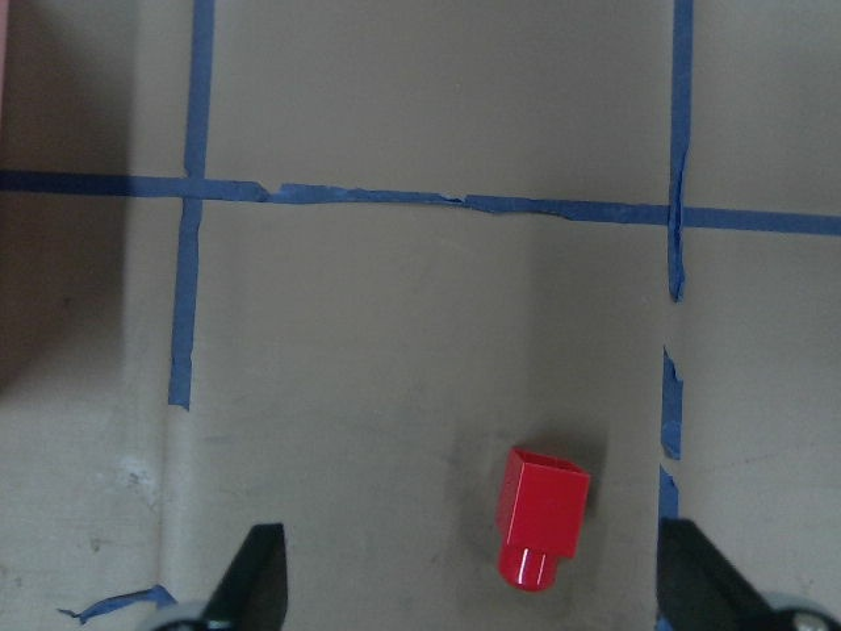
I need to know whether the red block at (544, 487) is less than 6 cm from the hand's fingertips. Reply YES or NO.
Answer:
NO
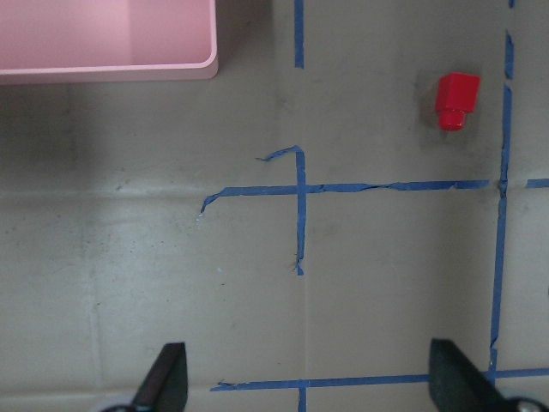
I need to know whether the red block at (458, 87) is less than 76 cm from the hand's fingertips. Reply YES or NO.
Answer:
YES
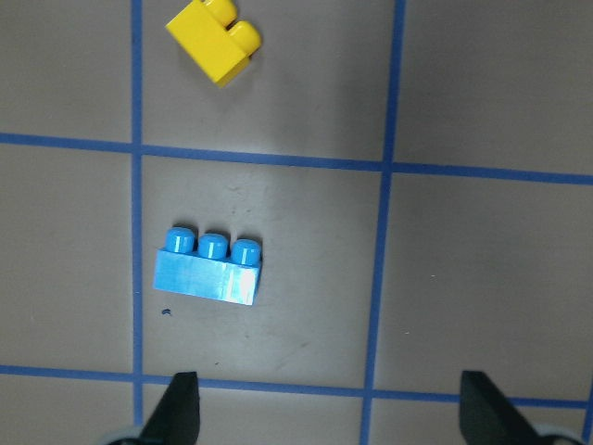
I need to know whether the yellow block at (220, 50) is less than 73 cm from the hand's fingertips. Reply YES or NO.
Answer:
YES
